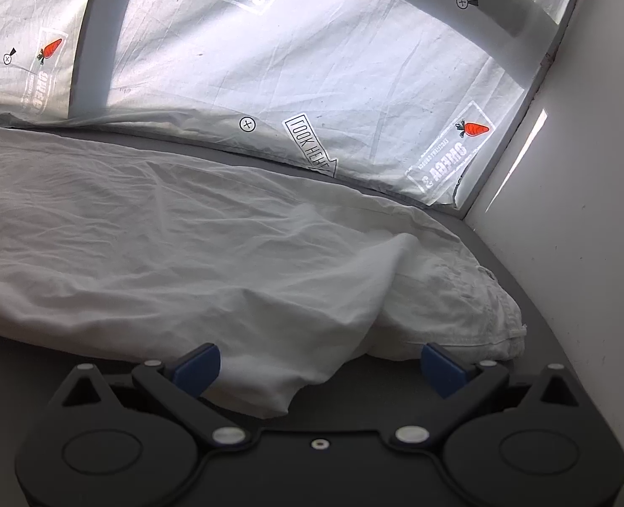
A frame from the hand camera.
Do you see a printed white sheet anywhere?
Yes
